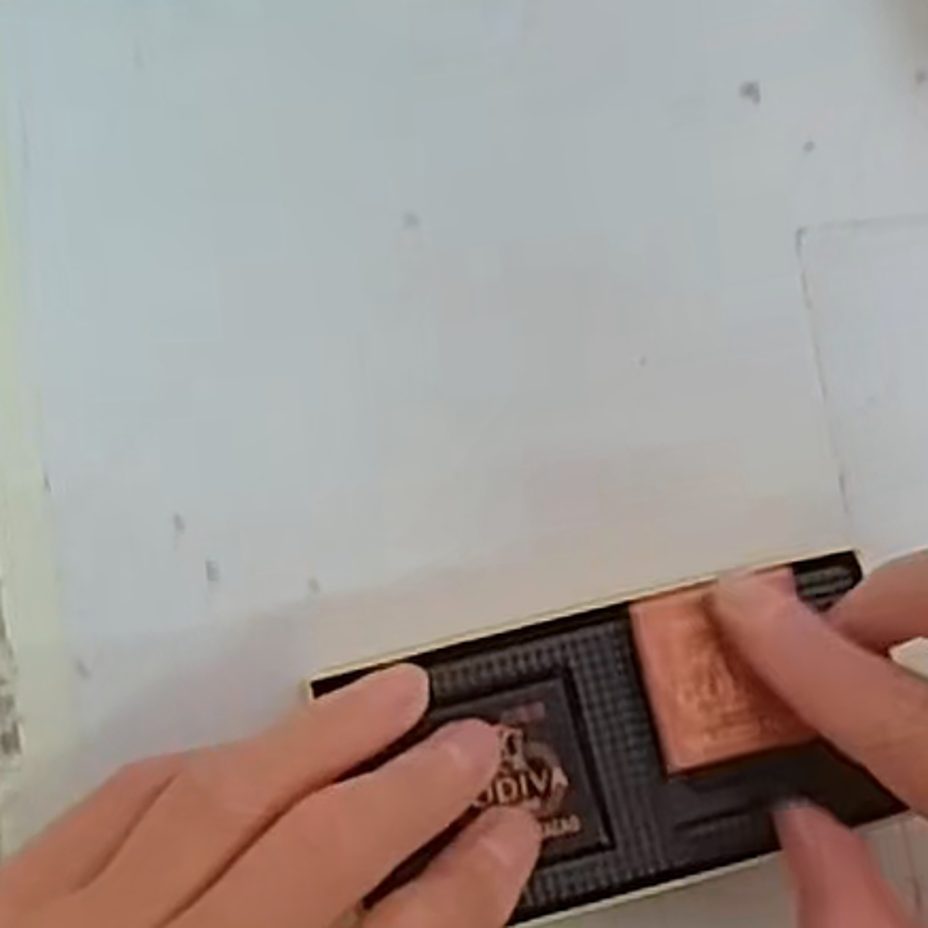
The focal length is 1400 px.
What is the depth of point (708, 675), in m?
0.267
